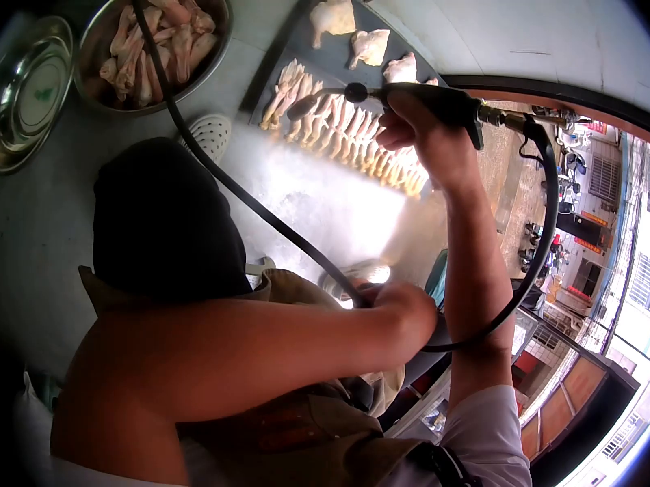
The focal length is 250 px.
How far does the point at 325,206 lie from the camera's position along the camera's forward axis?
0.758 meters

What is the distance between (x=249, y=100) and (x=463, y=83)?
2.896 feet

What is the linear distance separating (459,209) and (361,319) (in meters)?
0.143

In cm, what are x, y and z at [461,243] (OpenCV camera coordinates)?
(14.5, 0.0, 24.0)

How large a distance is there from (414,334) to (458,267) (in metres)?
0.100

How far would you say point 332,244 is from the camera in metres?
0.828

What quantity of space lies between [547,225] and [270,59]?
2.041 feet

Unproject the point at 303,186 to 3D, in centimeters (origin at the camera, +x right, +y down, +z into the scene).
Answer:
(-6.1, -16.3, 70.0)

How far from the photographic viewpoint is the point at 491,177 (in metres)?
2.556

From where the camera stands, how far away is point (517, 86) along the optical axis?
1.955ft

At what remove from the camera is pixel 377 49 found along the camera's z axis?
529 mm

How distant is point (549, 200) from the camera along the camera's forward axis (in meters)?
0.130

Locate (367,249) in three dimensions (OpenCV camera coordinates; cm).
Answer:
(15.7, 2.1, 91.7)

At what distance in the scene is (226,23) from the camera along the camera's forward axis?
0.334 meters

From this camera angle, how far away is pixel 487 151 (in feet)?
7.576

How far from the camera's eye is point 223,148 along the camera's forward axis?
492 mm
